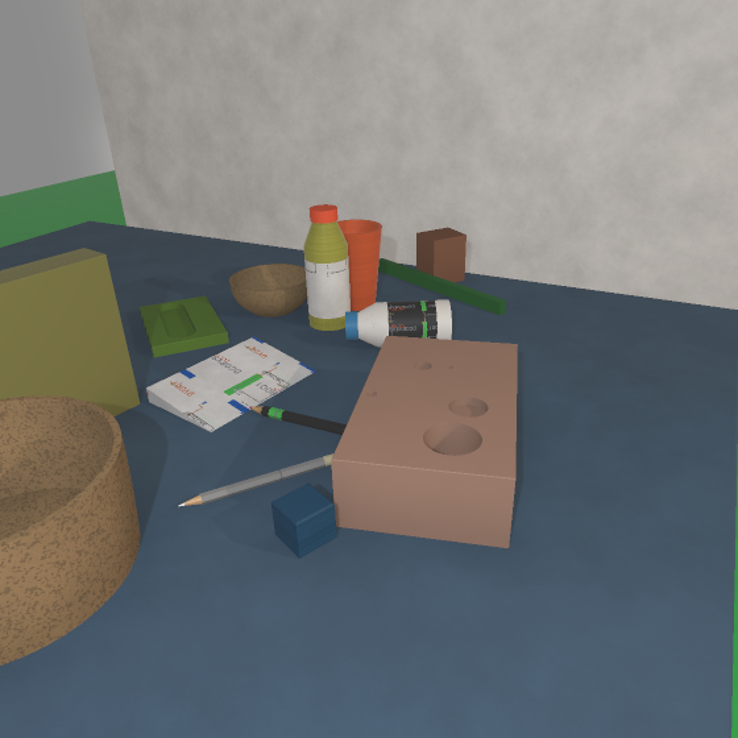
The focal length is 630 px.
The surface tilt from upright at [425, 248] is 0°.
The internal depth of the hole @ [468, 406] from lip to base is 0.007 metres.
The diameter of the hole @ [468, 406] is 0.028 metres.
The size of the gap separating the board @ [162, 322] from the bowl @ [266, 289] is 0.028 metres.
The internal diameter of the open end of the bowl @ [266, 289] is 0.093 metres.
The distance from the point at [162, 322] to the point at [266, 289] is 0.138 metres.
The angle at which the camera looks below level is 28°.
